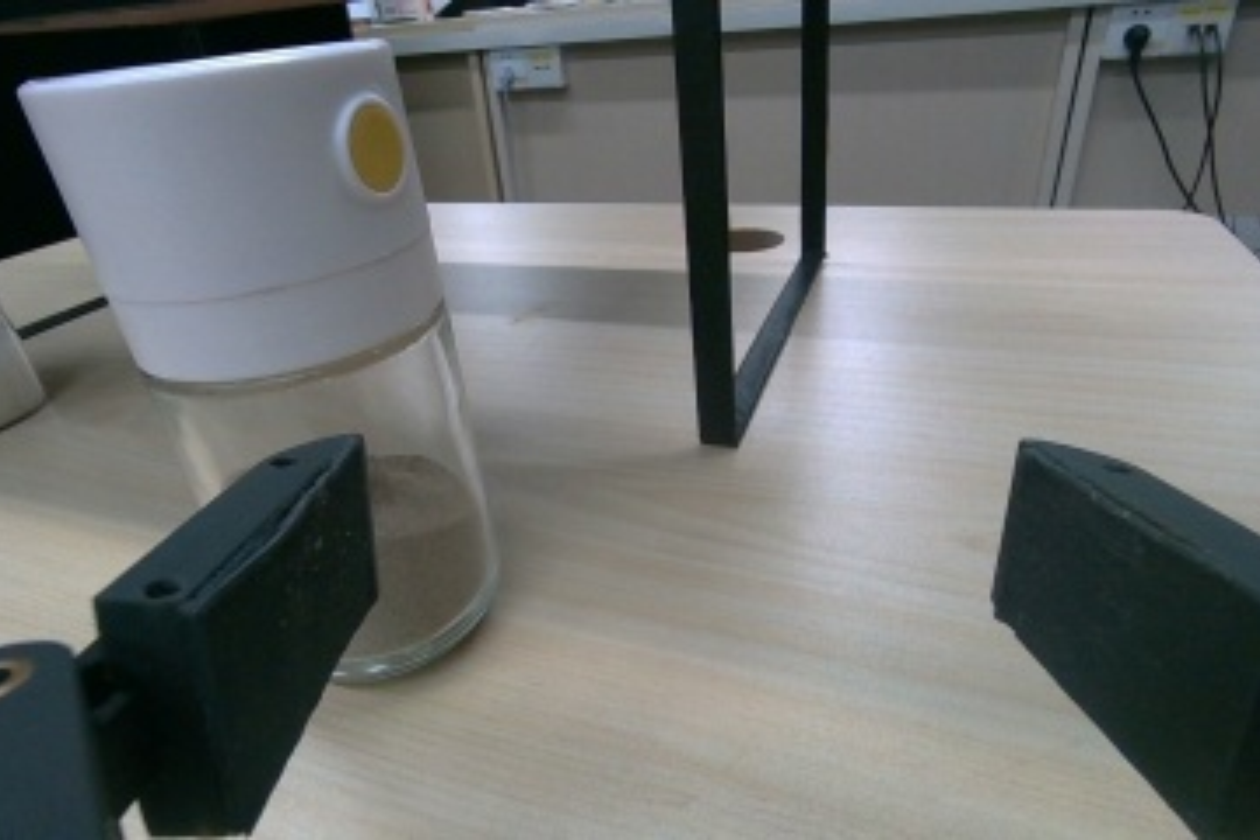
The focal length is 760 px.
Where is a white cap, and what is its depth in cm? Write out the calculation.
Position in the image: (232, 162)
Opposite edges: (85, 241), (419, 179)
Size in the image = √((419 − 85)² + (241 − 179)²) = 340 px
True size ≈ 7.1 cm
Distance = focal length × true size ÷ size in the image = 760 × 7.1 ÷ 340 = 15.9 cm
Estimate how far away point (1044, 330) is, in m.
0.400
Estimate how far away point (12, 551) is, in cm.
29.7
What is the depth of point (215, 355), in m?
0.167
